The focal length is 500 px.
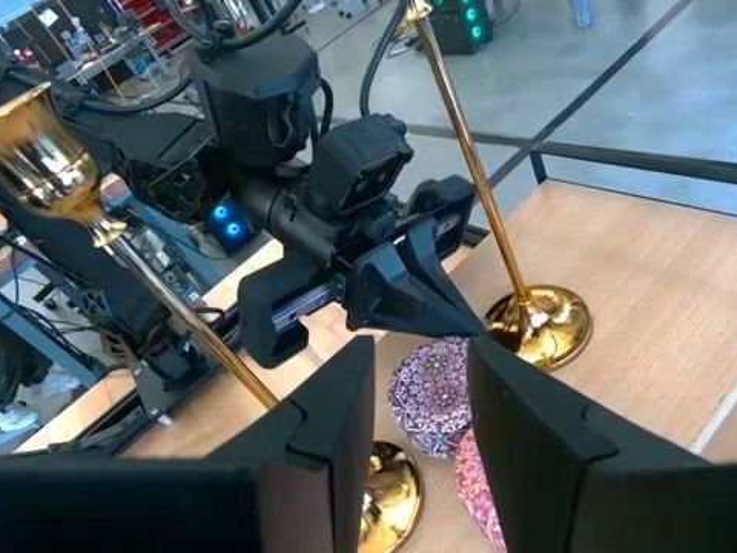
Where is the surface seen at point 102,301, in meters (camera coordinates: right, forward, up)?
(-0.303, 0.574, -0.029)

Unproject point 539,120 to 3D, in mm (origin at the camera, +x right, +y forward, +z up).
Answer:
(837, 2402, 761)

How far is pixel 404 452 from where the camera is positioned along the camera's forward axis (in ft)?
0.917

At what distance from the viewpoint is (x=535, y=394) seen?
76 mm

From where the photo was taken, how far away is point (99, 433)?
24.73 inches

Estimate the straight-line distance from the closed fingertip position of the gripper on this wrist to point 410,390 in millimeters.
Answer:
163

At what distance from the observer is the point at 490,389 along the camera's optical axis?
3.47 inches

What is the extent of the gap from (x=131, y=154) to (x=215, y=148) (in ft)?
0.212

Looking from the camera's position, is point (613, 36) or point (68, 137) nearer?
point (68, 137)

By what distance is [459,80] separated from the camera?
3.165 metres

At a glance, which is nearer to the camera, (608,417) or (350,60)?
(608,417)

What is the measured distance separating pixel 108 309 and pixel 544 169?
49.1 cm

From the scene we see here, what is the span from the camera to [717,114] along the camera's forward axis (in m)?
1.874

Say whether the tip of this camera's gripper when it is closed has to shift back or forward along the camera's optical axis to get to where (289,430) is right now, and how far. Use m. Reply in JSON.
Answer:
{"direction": "back", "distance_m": 0.044}

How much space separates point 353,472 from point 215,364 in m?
0.616

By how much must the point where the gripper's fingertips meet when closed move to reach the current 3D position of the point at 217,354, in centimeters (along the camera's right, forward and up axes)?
(-7.3, 9.2, -1.3)

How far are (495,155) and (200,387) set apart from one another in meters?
2.027

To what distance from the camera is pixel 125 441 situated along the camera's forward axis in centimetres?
63.2

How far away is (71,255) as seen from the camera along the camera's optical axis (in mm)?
544

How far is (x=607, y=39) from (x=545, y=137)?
3.094 ft

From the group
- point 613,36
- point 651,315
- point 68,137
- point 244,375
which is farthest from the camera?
point 613,36

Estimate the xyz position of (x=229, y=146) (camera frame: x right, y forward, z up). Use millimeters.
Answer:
(-91, 330, 86)

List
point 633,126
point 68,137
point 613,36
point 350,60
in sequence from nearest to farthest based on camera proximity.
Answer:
point 68,137 → point 633,126 → point 613,36 → point 350,60

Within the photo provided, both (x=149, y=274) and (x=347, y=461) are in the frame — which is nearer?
(x=347, y=461)

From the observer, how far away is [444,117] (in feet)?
9.408

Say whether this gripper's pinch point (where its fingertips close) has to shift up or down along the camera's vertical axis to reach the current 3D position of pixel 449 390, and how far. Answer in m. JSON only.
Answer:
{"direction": "down", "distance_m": 0.041}
